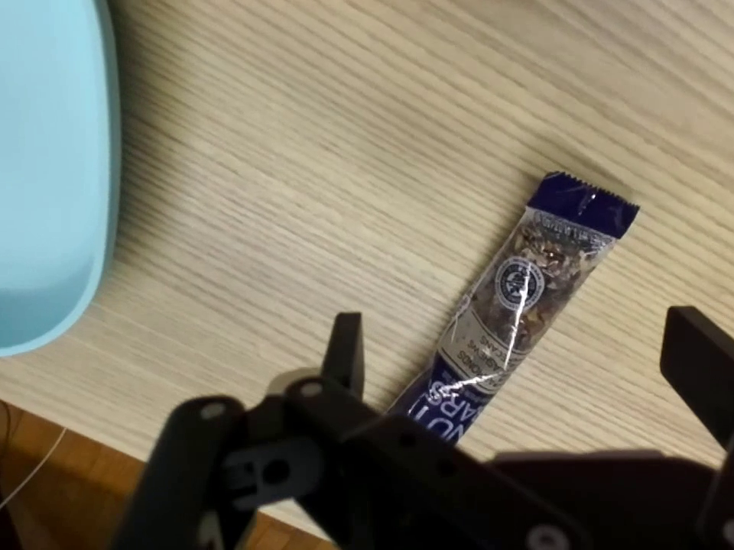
how far away is the point at [543, 288] from the point at [562, 520]
[m]
0.14 metres.

From where this photo was taken, how far away is the point at [476, 208] (m)?
0.22 metres.

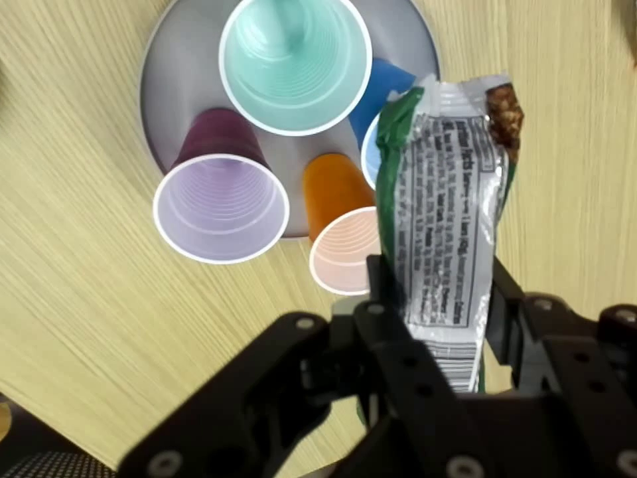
how far away is the wrapped bar located at [449, 219] from the point at [36, 153]
[m]
0.41 metres.

From where this photo was taken, how far away is the wrapped bar located at [449, 219] (m)?
0.13 metres.

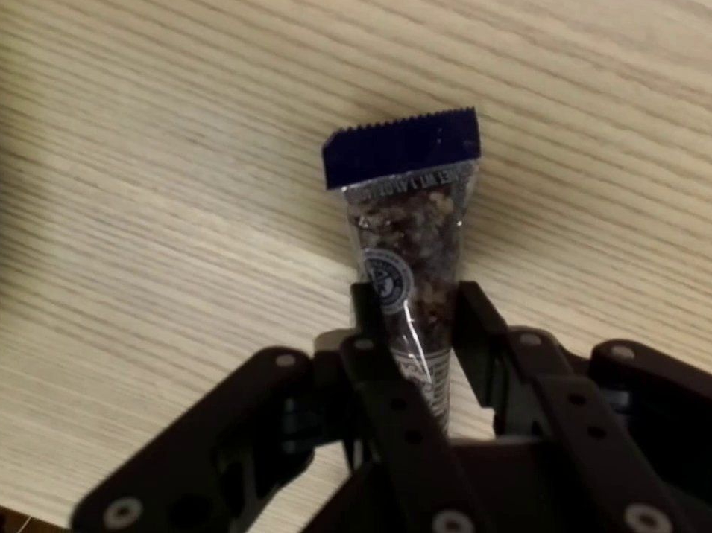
how far away is the point at [262, 394] from the wrapped snack bar located at [405, 214]
[m]
0.06 metres.

From where this photo was taken, how far away is the wrapped snack bar located at [405, 214] (m)?
0.15 metres.

